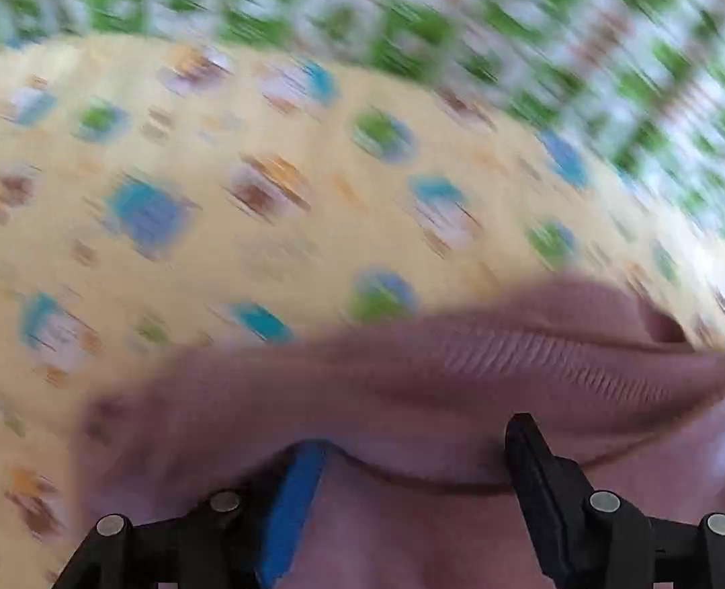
farther item, pixel (595, 557) vs pixel (397, 254) - pixel (397, 254)
nearer of pixel (368, 146) and pixel (265, 540) - pixel (265, 540)
pixel (536, 154) depth estimate - 194 millimetres
